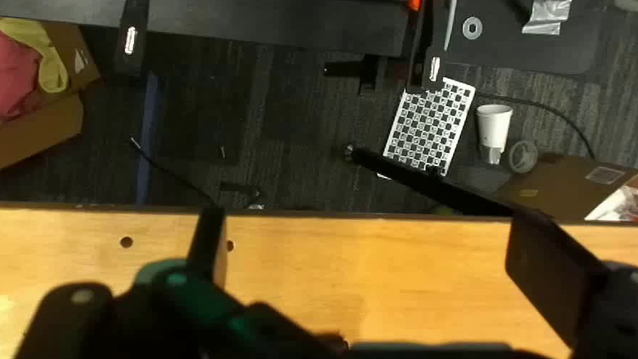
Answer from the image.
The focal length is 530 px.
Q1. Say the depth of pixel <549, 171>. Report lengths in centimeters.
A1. That's 164 cm.

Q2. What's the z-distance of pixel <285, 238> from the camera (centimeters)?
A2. About 45 cm from the camera.

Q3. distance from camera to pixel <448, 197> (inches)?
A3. Somewhere near 40 in.

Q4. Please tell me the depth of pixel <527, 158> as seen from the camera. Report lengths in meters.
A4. 1.67 m from the camera.

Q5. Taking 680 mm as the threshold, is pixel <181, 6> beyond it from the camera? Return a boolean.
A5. false

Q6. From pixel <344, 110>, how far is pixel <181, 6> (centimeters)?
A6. That's roughly 106 cm.

